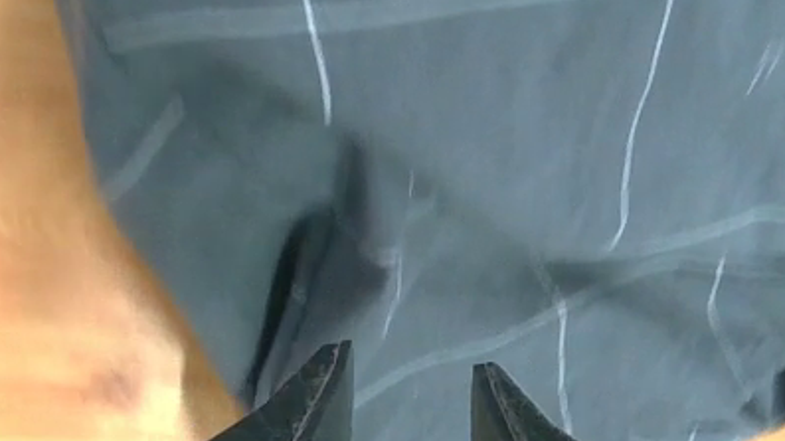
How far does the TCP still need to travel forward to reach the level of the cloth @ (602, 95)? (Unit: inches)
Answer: 5.6
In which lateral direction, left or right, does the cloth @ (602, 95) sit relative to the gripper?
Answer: right
